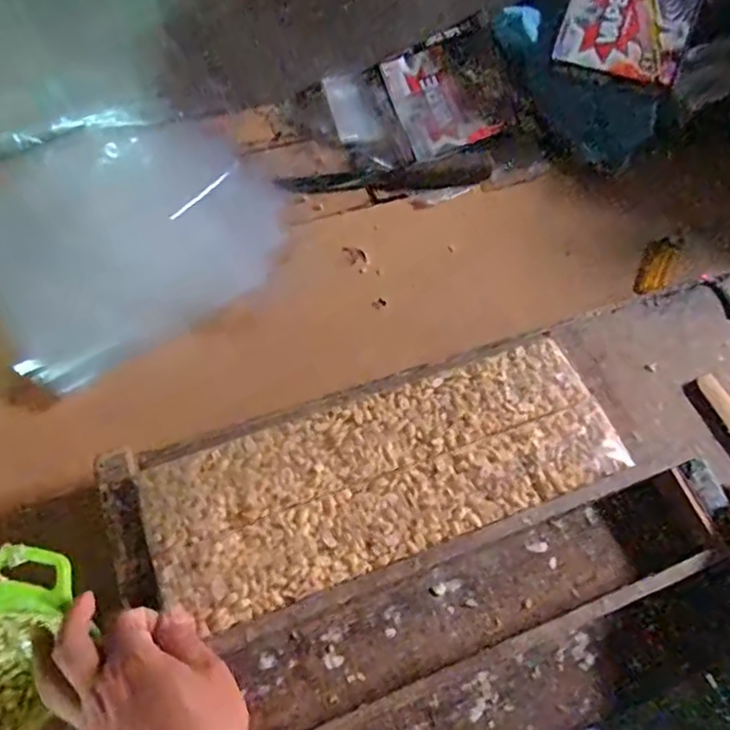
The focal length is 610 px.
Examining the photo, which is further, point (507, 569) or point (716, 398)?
point (716, 398)

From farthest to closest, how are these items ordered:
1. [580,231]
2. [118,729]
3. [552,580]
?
[580,231] > [552,580] > [118,729]

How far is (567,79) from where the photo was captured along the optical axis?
2.357 ft

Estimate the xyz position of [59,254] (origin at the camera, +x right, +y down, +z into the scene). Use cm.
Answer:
(-32.9, -11.9, 66.0)

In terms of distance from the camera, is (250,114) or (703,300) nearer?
(703,300)

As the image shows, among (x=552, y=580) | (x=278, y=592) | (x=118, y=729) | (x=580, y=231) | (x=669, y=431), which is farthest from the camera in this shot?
(x=580, y=231)

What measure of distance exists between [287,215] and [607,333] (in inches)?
14.65

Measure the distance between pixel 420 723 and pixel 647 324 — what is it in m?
0.416

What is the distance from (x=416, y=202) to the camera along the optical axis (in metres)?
0.725

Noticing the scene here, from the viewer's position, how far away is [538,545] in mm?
501

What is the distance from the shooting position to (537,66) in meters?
0.729

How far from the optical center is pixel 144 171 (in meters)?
0.715

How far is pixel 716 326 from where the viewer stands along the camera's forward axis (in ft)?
2.005

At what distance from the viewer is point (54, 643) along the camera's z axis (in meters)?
0.381

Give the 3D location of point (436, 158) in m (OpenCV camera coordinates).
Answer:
(0.086, -0.247, 0.736)

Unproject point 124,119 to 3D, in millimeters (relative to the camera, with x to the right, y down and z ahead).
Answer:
(-287, -292, 731)

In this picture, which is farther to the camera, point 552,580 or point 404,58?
point 404,58

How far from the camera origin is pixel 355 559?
0.449m

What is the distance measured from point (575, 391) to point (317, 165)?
1.361 feet

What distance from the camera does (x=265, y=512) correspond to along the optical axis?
1.509 feet

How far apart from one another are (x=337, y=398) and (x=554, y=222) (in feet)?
1.217

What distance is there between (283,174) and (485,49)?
11.31 inches

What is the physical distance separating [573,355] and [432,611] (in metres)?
0.270
